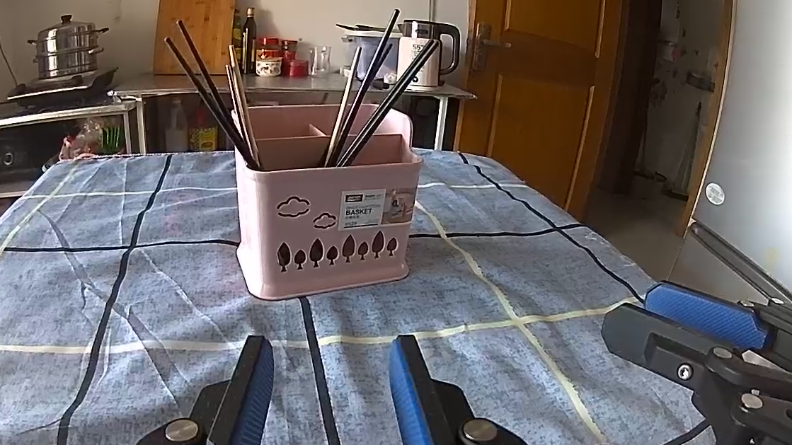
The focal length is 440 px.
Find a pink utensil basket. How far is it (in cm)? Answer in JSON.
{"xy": [318, 229], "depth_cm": 34.7}
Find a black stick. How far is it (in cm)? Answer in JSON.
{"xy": [349, 156], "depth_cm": 34.2}
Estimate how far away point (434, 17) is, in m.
1.685
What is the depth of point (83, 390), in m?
0.240
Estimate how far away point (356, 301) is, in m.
0.355
